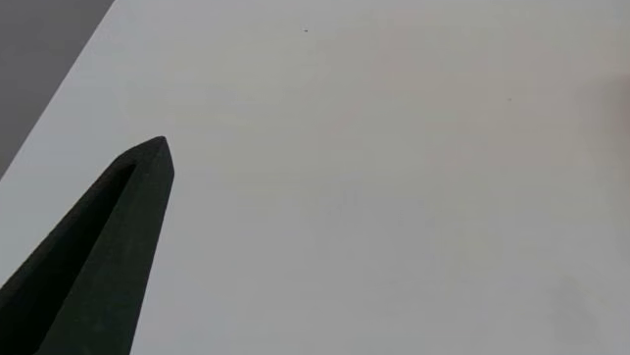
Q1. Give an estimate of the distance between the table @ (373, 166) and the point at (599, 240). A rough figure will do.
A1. 14 cm.

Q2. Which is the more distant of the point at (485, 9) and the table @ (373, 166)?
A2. The point at (485, 9).

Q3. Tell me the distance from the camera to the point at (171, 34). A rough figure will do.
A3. 52 cm.

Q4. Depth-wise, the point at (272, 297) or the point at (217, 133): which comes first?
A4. The point at (272, 297).

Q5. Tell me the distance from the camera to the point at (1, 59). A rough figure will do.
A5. 87 cm.

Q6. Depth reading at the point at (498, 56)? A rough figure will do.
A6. 48 cm.

